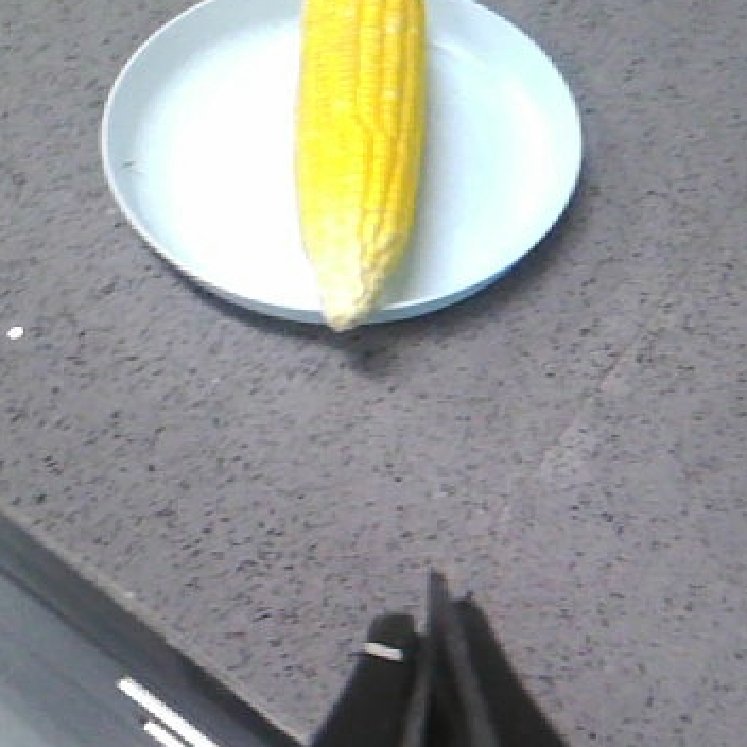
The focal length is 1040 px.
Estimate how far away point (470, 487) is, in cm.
34.5
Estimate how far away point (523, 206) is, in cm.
40.1
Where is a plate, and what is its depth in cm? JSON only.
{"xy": [196, 132], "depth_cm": 42.1}
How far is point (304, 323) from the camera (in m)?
0.378
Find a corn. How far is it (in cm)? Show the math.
Position in the image: (361, 79)
Edges: (298, 139), (423, 139)
Size in pixels = 423 - 298 = 125 px
Physical size ≈ 4.4 cm
Distance = focal length × physical size / size in pixels = 1040 × 4.4 / 125 = 36.6 cm
